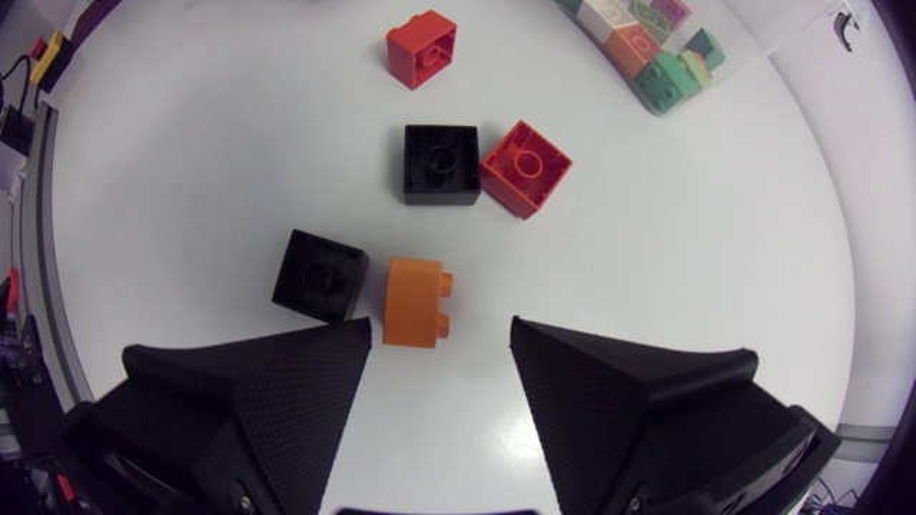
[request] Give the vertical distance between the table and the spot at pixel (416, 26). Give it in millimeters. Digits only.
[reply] 31
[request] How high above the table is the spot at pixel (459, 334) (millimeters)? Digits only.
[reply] 0
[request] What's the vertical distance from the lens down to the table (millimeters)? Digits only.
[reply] 146
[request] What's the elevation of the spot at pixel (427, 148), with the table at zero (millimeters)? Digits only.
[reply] 18
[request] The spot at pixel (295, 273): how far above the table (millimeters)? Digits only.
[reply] 19
